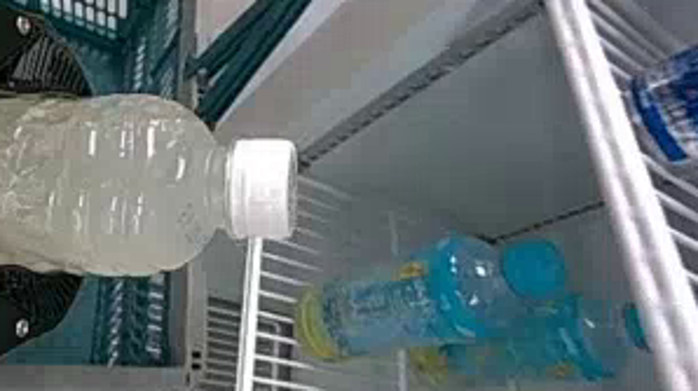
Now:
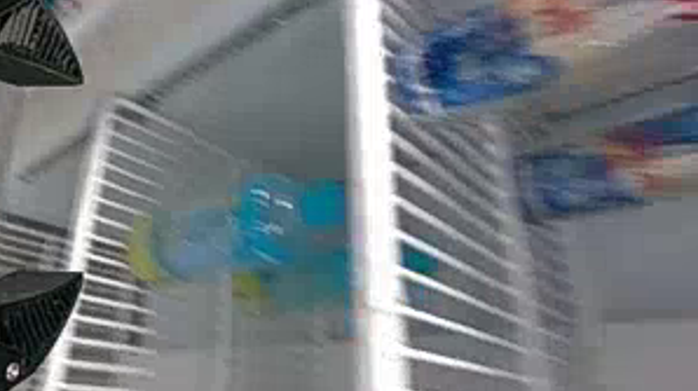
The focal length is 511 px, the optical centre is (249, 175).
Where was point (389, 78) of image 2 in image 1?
[633, 122]
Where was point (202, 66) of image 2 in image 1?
[358, 126]
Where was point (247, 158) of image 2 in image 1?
[403, 214]
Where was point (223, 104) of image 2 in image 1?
[380, 161]
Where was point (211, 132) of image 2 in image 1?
[366, 191]
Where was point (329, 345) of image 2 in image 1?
out of view
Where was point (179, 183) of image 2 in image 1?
[335, 247]
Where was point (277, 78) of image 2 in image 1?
[441, 129]
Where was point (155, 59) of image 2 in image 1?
[309, 124]
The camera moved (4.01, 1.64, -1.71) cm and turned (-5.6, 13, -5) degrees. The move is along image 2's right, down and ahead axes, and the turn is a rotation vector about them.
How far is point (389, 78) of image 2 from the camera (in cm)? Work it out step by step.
Same point in image 1: (633, 122)
Lens distortion: small
Corrected for the turn = (633, 122) rotated by (5.6, -13, 5) degrees = (483, 106)
Disparity in x = 483 - 389 = 94 px
Pixels from centre = 483 - 249 = 234 px
Depth = (focal length * move right - pixels from centre * move ahead) / disparity = (511 * 4.01 - 234 * (-1.71)) / 94 = (2049.11 - (-400.14)) / 94 = 2449.25 / 94 = 26.1 cm
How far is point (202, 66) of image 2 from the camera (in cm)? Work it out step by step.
Same point in image 1: (358, 126)
Lens distortion: small
Corrected for the turn = (358, 126) rotated by (5.6, -13, 5) degrees = (247, 81)
Disparity in x = 247 - 202 = 45 px
Pixels from centre = 247 - 249 = -2 px
Depth = (focal length * move right - pixels from centre * move ahead) / disparity = (511 * 4.01 - (-2) * (-1.71)) / 45 = (2049.11 - 3.42) / 45 = 2045.69 / 45 = 45.5 cm
